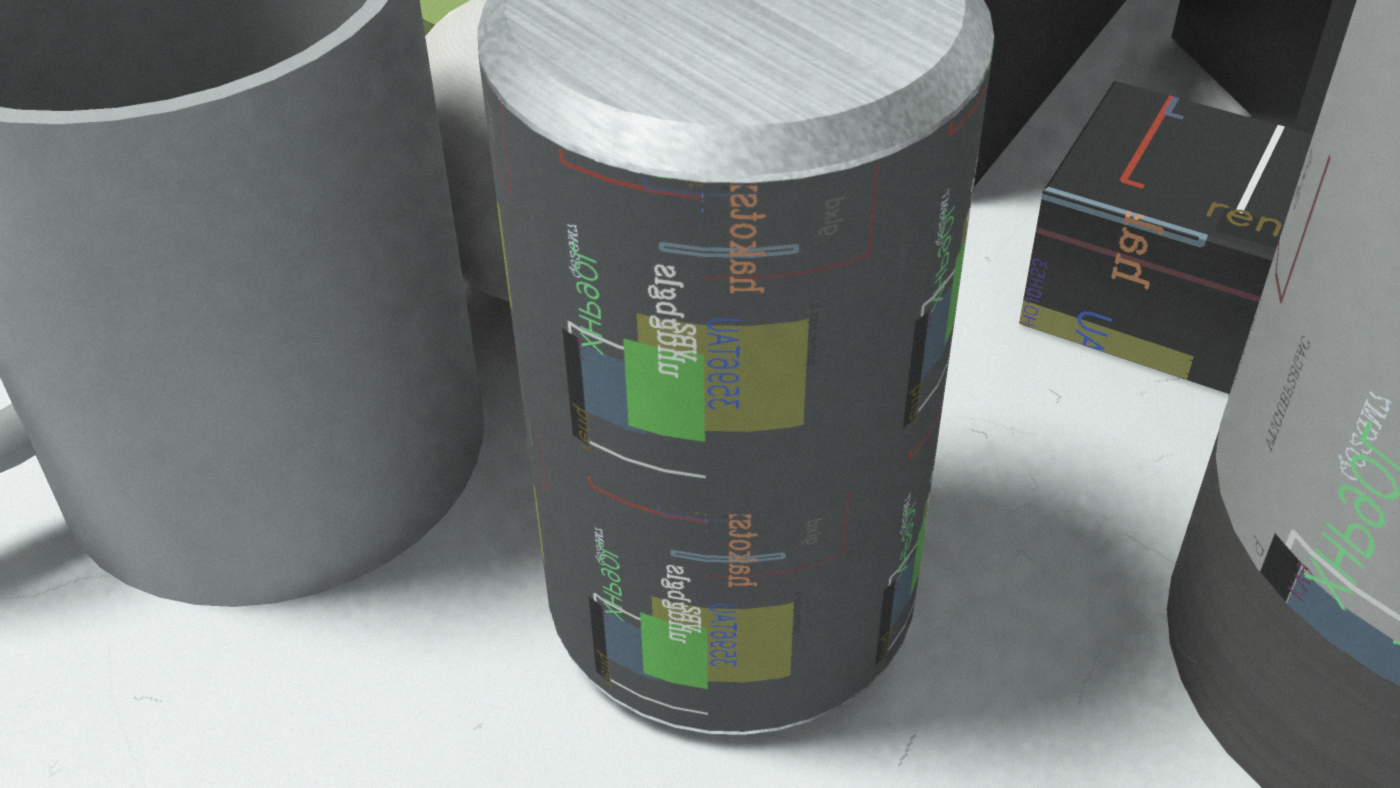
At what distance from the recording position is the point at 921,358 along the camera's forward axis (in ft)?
0.698

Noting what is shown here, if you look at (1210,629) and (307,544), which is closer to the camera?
(1210,629)

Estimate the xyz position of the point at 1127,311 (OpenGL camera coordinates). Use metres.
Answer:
(0.087, 0.017, -0.316)

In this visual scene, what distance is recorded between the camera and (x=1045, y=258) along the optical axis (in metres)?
0.318

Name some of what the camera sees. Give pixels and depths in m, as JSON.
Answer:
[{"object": "can", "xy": [733, 328], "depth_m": 0.193}]

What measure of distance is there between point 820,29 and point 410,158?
8.4 centimetres

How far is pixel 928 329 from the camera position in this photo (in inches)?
8.26

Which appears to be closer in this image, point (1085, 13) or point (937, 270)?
point (937, 270)

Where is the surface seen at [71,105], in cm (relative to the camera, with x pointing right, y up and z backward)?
(-11.5, 5.3, -28.4)

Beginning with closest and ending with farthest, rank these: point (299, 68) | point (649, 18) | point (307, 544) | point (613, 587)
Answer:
point (649, 18)
point (299, 68)
point (613, 587)
point (307, 544)

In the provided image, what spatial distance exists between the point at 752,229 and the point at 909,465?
0.061m

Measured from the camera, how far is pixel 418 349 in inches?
10.53

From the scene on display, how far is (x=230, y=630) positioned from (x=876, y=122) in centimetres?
16.1

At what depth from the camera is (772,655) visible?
242 mm

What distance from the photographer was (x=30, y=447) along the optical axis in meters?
0.275

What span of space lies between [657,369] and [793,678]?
7.1 cm

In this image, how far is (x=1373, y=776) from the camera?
0.764 ft

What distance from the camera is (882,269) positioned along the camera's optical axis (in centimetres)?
19.3
